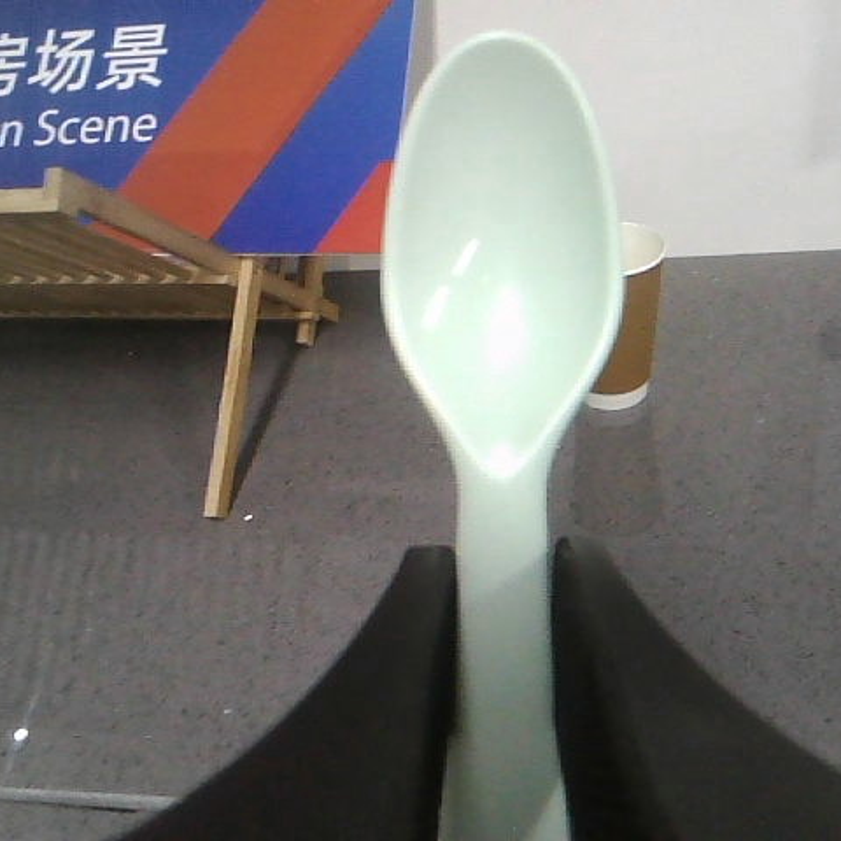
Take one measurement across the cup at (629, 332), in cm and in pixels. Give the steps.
Physical size: about 14.3 cm
Opposite edges: (614, 408), (650, 230)
Size in pixels = sqrt((650 - 614)^2 + (408 - 230)^2) = 182 px
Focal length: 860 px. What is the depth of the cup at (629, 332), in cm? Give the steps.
Distance from the camera = focal length * physical size / size in pixels = 860 * 14.3 / 182 = 67.6 cm
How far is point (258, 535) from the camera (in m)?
0.621
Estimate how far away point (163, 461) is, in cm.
70.7
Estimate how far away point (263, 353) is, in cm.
82.8
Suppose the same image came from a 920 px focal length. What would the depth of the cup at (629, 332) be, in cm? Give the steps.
Distance from the camera = focal length * physical size / size in pixels = 920 * 14.3 / 182 = 72.3 cm
